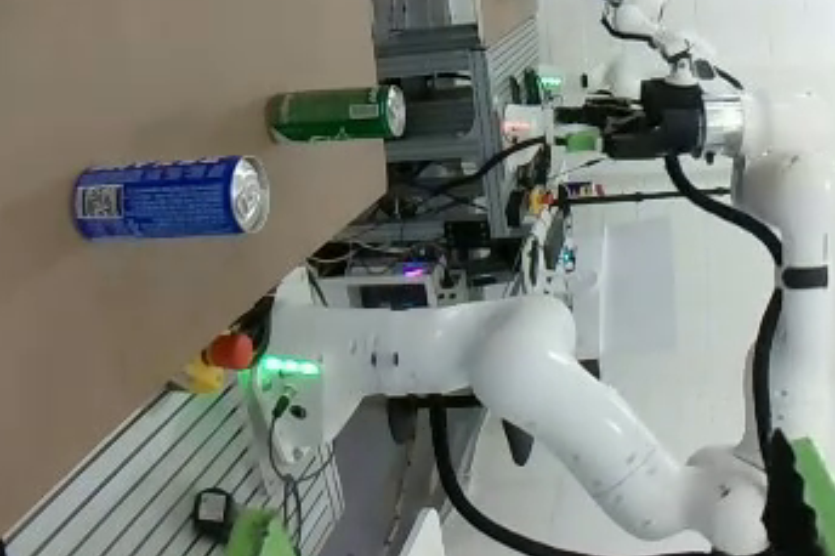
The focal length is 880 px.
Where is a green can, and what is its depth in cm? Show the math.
Pixel: (360, 112)
Endpoints: (268, 116), (403, 112)
Apparent span = √((403 − 268)² + (116 − 112)²) = 135 px
True span ≈ 13.8 cm
Distance from the camera = focal length × true span / apparent span = 880 × 13.8 / 135 = 90.0 cm
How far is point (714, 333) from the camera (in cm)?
445.6
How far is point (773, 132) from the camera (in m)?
1.02
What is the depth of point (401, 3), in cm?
357.9
